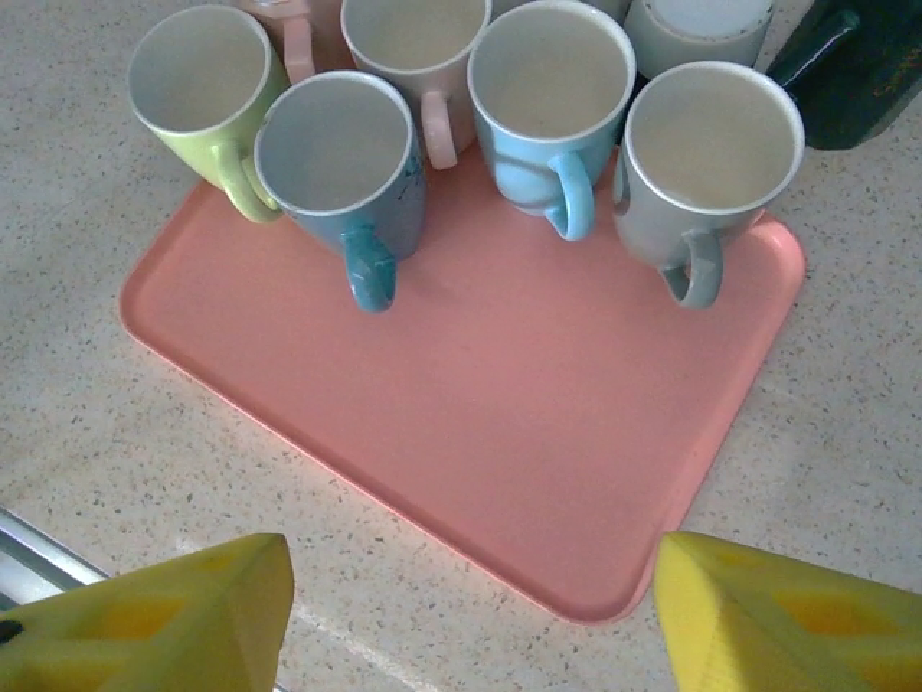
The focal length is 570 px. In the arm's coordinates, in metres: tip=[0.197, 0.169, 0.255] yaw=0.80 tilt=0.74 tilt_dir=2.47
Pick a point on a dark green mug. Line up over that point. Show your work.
Dark green mug: at (857, 72)
Where the gripper would land: (508, 526)
Error right in the picture ≈ 0.201 m
Error up in the picture ≈ 0.238 m
Picture right, in the arm's axes = (cos(yaw), sin(yaw)) = (cos(0.80), sin(0.80)) = (0.697, 0.717)
Picture up, in the arm's axes = (-sin(yaw), cos(yaw)) = (-0.717, 0.697)
Move = error right * picture right + error up * picture up = 0.201 * (0.697, 0.717) + 0.238 * (-0.717, 0.697) = (-0.031, 0.310) m
New position = tip + move = (0.197, 0.169) + (-0.031, 0.310) = (0.166, 0.479) m
Distance to move = sqrt((-0.031)^2 + 0.310^2) = 0.312 m
Lined up before moving (within 0.02 m)? 0.312 >= 0.02, so no
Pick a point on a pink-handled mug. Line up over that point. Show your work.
Pink-handled mug: at (411, 29)
Where the gripper would land: (508, 526)
Error right in the picture ≈ -0.045 m
Error up in the picture ≈ 0.272 m
Picture right, in the arm's axes = (cos(yaw), sin(yaw)) = (cos(0.80), sin(0.80)) = (0.697, 0.717)
Picture up, in the arm's axes = (-sin(yaw), cos(yaw)) = (-0.717, 0.697)
Move = error right * picture right + error up * picture up = -0.045 * (0.697, 0.717) + 0.272 * (-0.717, 0.697) = (-0.226, 0.157) m
New position = tip + move = (0.197, 0.169) + (-0.226, 0.157) = (-0.029, 0.326) m
Distance to move = sqrt((-0.226)^2 + 0.157^2) = 0.275 m
Lined up before moving (within 0.02 m)? 0.275 >= 0.02, so no
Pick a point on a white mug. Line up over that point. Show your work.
White mug: at (699, 29)
Where the gripper would land: (508, 526)
Error right in the picture ≈ 0.105 m
Error up in the picture ≈ 0.238 m
Picture right, in the arm's axes = (cos(yaw), sin(yaw)) = (cos(0.80), sin(0.80)) = (0.697, 0.717)
Picture up, in the arm's axes = (-sin(yaw), cos(yaw)) = (-0.717, 0.697)
Move = error right * picture right + error up * picture up = 0.105 * (0.697, 0.717) + 0.238 * (-0.717, 0.697) = (-0.097, 0.241) m
New position = tip + move = (0.197, 0.169) + (-0.097, 0.241) = (0.100, 0.410) m
Distance to move = sqrt((-0.097)^2 + 0.241^2) = 0.260 m
Lined up before moving (within 0.02 m)? 0.260 >= 0.02, so no
